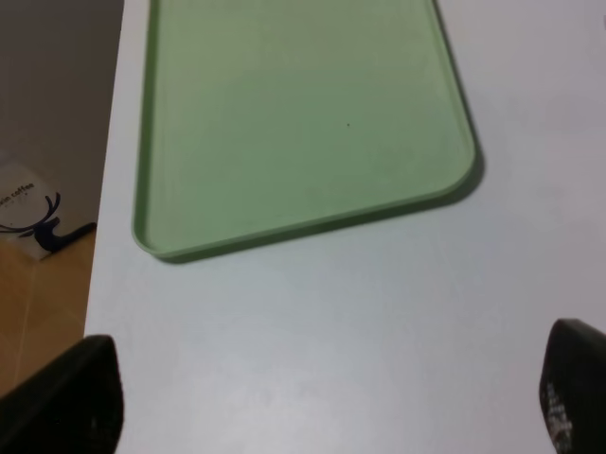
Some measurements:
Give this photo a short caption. Empty green tray on a white table
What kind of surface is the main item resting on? It is resting on a smooth, white tabletop.
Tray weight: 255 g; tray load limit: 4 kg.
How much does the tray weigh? The tray weighs 255 g.
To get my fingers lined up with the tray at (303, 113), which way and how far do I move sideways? 0.4 cm to the left
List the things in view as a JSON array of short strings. ["green tray", "white table", "black gripper fingers", "black object with a cable", "brown floor"]
